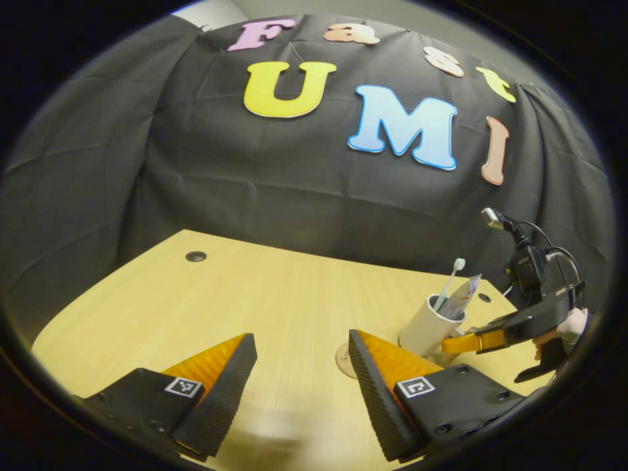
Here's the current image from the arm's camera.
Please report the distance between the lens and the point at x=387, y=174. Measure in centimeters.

Approx. 63.0 cm

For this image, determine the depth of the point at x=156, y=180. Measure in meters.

Approx. 0.625 m

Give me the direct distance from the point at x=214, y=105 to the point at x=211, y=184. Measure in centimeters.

Approx. 34.2 cm

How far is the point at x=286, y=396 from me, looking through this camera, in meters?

Approx. 0.194 m

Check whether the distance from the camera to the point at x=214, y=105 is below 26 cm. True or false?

False

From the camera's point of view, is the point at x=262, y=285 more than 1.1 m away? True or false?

False

